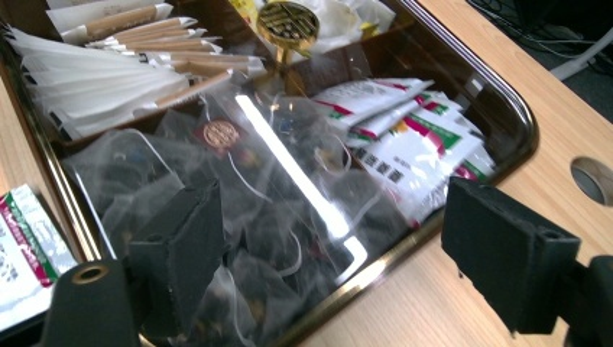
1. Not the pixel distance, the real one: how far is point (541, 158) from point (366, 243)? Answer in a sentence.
The distance separating point (541, 158) and point (366, 243) is roughly 8.8 inches.
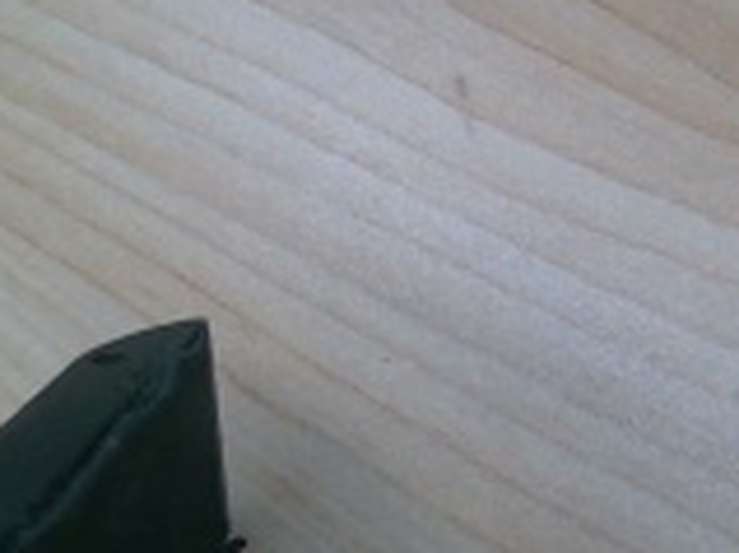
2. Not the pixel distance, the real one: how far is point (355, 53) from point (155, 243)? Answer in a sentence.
The distance separating point (355, 53) and point (155, 243) is roughly 1.4 inches.
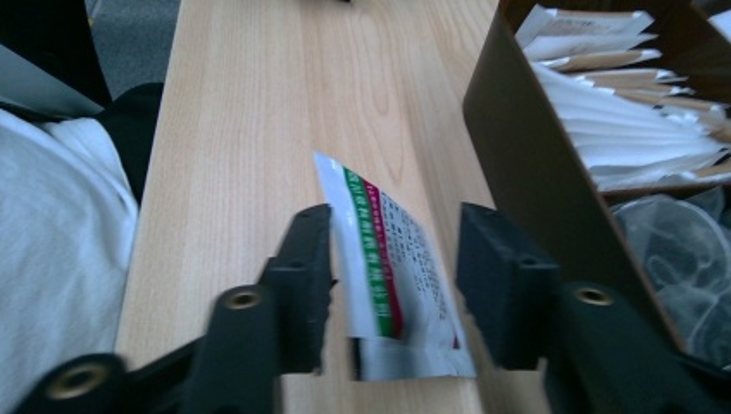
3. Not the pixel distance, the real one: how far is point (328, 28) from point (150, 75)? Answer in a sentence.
The distance separating point (328, 28) and point (150, 75) is roughly 41.8 inches.
